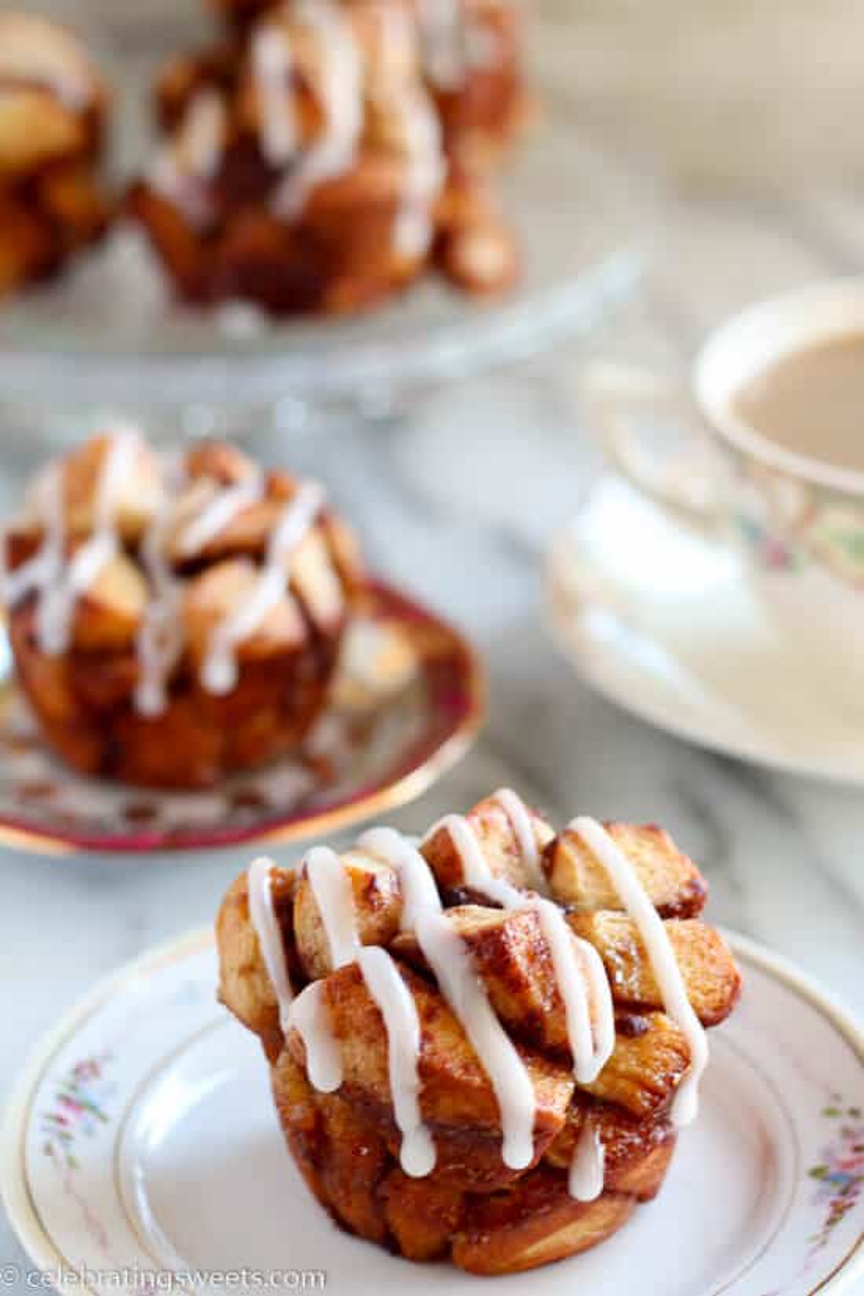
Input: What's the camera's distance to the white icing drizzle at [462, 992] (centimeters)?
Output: Roughly 43.9 cm from the viewpoint.
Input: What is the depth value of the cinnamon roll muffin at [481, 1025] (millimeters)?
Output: Approximately 436 mm.
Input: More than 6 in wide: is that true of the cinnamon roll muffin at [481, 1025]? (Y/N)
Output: N.
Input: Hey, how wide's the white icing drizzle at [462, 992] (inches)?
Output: Around 0.2 in, I'd say.
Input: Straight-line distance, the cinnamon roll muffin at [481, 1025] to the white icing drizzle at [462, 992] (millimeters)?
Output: That's roughly 6 mm.
